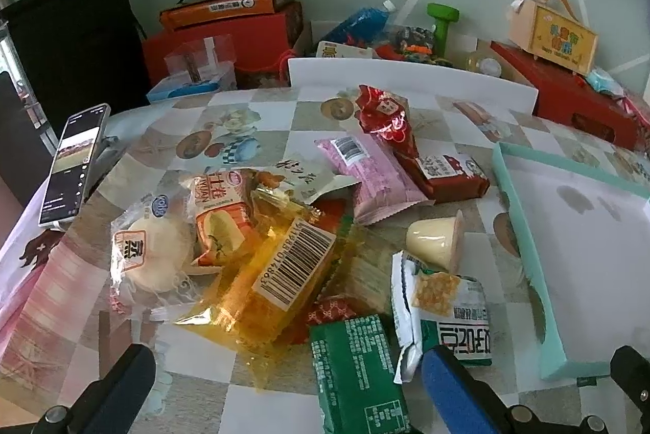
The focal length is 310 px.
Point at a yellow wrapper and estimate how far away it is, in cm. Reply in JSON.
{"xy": [284, 279], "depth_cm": 15.9}
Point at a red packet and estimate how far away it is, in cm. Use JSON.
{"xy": [330, 310], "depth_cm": 17.7}
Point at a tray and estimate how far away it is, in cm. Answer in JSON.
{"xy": [519, 233], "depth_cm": 20.5}
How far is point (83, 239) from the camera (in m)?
0.228
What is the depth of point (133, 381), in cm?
8.7
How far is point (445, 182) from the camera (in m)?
0.233
